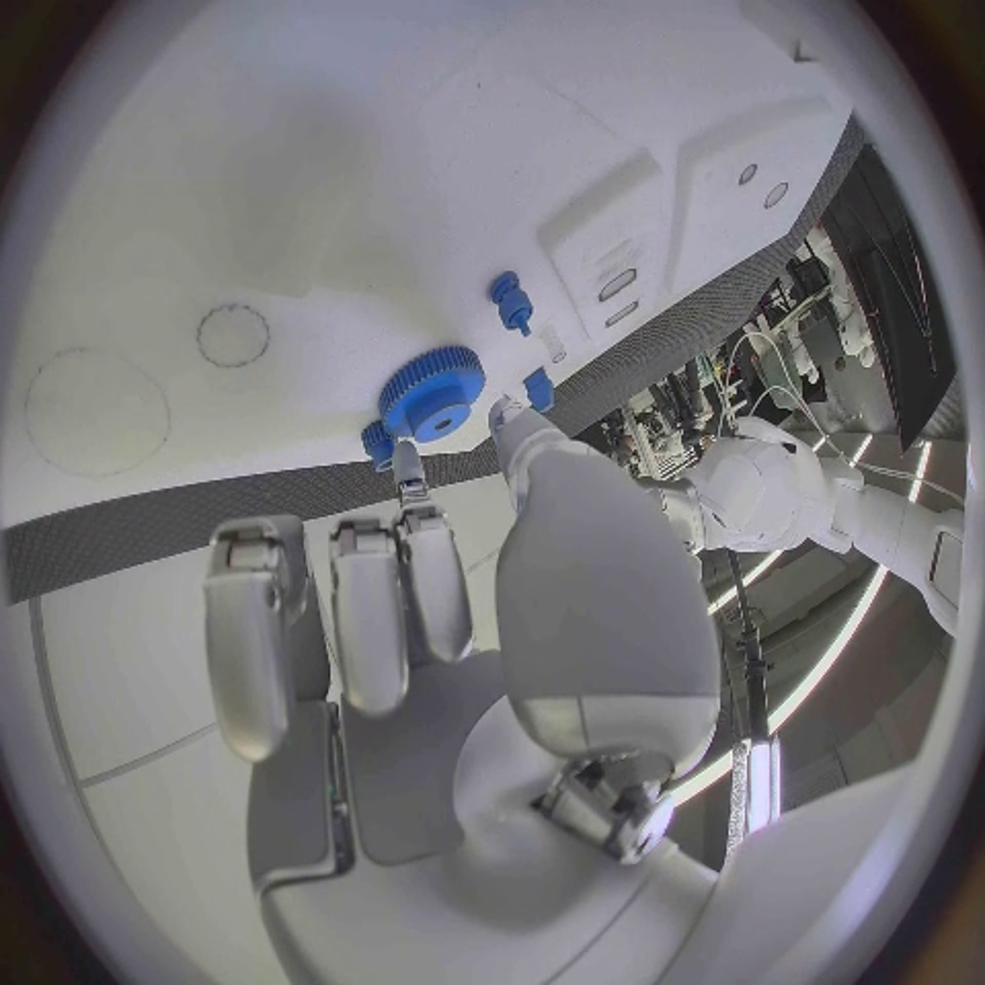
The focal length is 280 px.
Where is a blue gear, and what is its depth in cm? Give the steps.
Pixel: (436, 390)
Opposite edges: (382, 420), (483, 370)
Apparent size = sqrt((483 - 382)**2 + (420 - 370)**2) = 113 px
True size ~ 5.8 cm
Depth = focal length * true size / apparent size = 280 * 5.8 / 113 = 14.4 cm
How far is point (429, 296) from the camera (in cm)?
9.4
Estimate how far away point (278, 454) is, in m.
0.128
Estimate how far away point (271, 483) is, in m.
0.159
